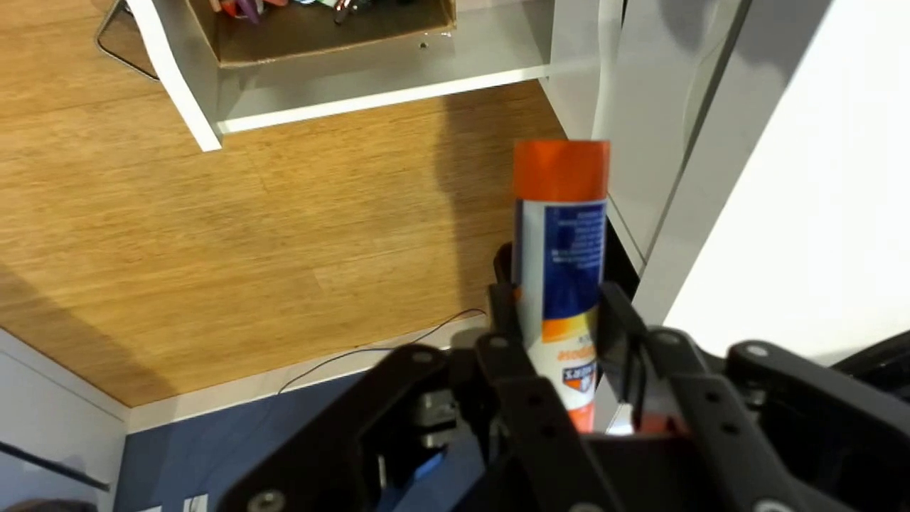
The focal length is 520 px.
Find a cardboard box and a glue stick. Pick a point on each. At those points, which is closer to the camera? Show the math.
Cardboard box: at (298, 30), depth ~ 44.8 cm
Glue stick: at (560, 166), depth ~ 14.1 cm
Comparison: 14.1 < 44.8
Closer: glue stick
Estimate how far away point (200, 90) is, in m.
0.43
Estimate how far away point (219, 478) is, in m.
1.48
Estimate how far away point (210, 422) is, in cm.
156.7
